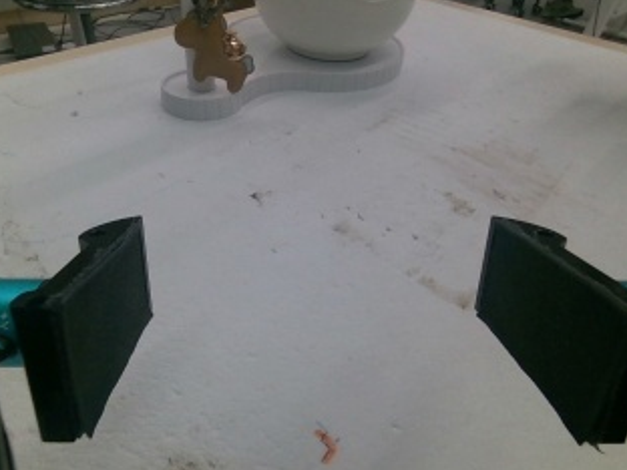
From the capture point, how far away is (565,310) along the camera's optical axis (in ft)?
0.267

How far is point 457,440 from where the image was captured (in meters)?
0.155

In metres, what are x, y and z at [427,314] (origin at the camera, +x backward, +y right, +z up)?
(-0.197, 0.049, -0.035)

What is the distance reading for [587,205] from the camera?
10.85 inches

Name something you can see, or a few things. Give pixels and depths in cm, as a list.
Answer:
- tiny orange scrap [328, 444]: 14.8 cm
- small gold reindeer charm [210, 51]: 28.5 cm

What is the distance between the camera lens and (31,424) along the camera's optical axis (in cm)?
13.7

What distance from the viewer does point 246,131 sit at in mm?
300

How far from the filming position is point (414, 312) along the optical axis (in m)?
0.196

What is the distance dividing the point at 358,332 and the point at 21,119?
0.878ft

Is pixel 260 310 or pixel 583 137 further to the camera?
pixel 583 137

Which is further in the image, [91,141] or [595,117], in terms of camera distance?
[595,117]

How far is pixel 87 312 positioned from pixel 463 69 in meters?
0.443

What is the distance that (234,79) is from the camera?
29.9 centimetres

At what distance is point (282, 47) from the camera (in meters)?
0.388

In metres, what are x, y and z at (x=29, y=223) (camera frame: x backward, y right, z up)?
(-0.208, -0.144, 0.006)

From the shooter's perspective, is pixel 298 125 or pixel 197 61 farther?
pixel 298 125

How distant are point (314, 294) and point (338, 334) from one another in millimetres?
23

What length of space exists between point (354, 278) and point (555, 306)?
12.7 cm
